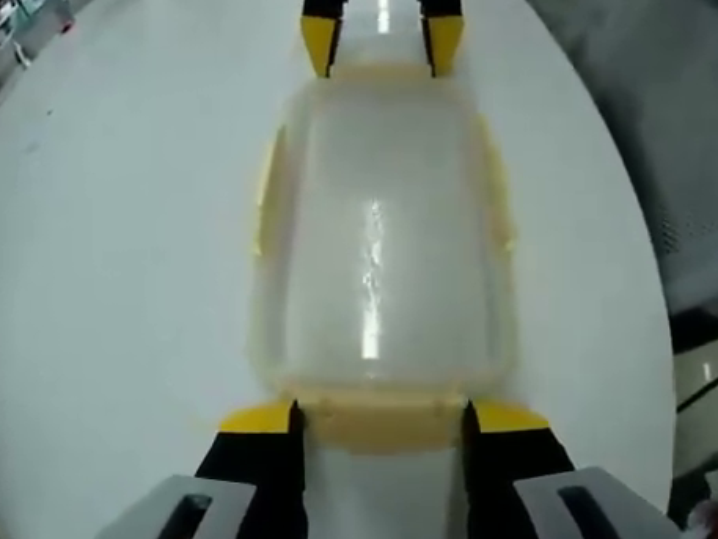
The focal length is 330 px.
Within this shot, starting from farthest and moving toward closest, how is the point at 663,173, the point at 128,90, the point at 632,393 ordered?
the point at 128,90 > the point at 663,173 > the point at 632,393

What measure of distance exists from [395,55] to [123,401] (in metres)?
0.278

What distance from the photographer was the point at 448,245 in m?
0.150

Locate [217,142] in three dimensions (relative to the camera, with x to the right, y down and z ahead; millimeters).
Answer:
(-90, -78, 186)

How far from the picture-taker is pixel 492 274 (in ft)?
0.471

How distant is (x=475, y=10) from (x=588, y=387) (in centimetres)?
31.7

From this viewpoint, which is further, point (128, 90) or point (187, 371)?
point (128, 90)

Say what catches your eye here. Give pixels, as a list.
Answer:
- broad white table (90,245)
- clear container (380,238)

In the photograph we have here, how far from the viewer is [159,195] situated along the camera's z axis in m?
0.177

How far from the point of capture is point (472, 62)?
0.645 ft

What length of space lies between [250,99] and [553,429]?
25.8 cm

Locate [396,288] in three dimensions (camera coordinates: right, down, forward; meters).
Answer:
(0.016, 0.008, 0.145)

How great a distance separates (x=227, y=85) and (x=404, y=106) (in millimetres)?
135

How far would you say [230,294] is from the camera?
15.1 centimetres

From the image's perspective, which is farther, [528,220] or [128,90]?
[128,90]

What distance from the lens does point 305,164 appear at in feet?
0.567

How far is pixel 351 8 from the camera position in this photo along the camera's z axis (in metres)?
0.236

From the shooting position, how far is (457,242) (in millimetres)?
150
